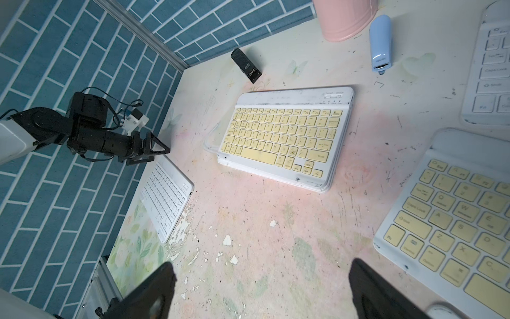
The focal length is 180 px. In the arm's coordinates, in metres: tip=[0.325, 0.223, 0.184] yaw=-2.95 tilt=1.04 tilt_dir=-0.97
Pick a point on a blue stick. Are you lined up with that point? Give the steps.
Blue stick: pixel (381, 41)
Going straight down, the gripper lands at: (337, 262)
Error right in the image ≈ 0.112 m
Error up in the image ≈ 0.251 m
Image right, in the arm's axes = (cos(yaw), sin(yaw)) = (cos(-2.95), sin(-2.95)) = (-0.982, -0.190)
Image up, in the arm's axes = (-sin(yaw), cos(yaw)) = (0.190, -0.982)
Move = error right × image right + error up × image up = 0.112 × (-0.982, -0.190) + 0.251 × (0.190, -0.982) = (-0.062, -0.268) m
Goal = tip + move = (0.325, 0.223) + (-0.062, -0.268) = (0.263, -0.045) m
Length of the move = √((-0.062)² + (-0.268)²) = 0.275 m
Lined up (within 0.02 m)? 0.275 ≥ 0.02, so no
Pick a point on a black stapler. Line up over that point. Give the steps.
Black stapler: pixel (246, 64)
Going straight down, the gripper lands at: (337, 262)
Error right in the image ≈ -0.122 m
Error up in the image ≈ 0.380 m
Image right, in the arm's axes = (cos(yaw), sin(yaw)) = (cos(-2.95), sin(-2.95)) = (-0.982, -0.190)
Image up, in the arm's axes = (-sin(yaw), cos(yaw)) = (0.190, -0.982)
Move = error right × image right + error up × image up = -0.122 × (-0.982, -0.190) + 0.380 × (0.190, -0.982) = (0.192, -0.350) m
Goal = tip + move = (0.325, 0.223) + (0.192, -0.350) = (0.517, -0.127) m
Length of the move = √(0.192² + (-0.350)²) = 0.399 m
Lined up already (within 0.02 m)? 0.399 ≥ 0.02, so no
